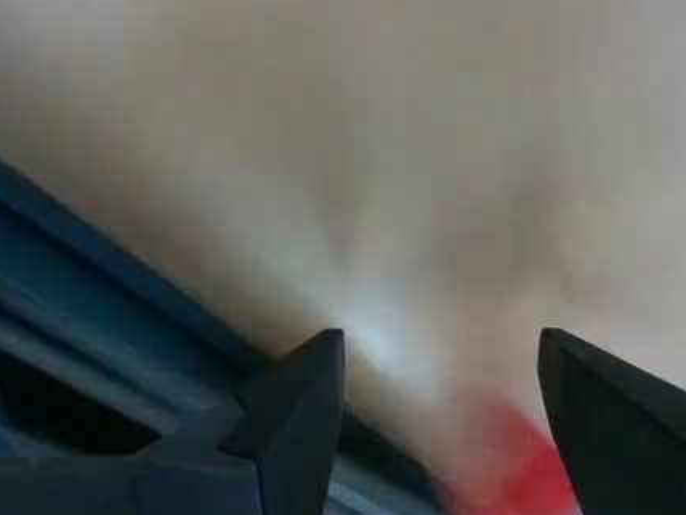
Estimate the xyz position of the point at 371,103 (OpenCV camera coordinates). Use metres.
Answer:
(0.005, -0.026, 0.087)

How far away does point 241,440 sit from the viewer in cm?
6.2

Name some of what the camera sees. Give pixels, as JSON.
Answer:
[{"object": "blurred red block", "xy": [508, 467]}]

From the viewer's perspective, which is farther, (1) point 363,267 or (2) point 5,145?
(1) point 363,267

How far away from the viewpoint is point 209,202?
4.20 inches

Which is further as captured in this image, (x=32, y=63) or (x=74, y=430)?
(x=74, y=430)

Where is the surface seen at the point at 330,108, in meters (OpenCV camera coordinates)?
(-0.002, -0.025, 0.089)

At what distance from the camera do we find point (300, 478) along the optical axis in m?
0.076

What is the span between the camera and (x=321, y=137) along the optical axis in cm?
9.3

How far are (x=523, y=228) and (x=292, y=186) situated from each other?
0.156 ft

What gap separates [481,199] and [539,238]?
17 mm

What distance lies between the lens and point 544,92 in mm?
82

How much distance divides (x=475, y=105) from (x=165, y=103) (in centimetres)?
5.3

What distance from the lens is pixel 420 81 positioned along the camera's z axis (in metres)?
0.083

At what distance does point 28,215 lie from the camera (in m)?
0.100

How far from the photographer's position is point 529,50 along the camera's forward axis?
0.078m

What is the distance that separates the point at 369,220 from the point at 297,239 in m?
0.017

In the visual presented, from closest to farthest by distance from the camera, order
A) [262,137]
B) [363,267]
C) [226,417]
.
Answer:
[226,417], [262,137], [363,267]
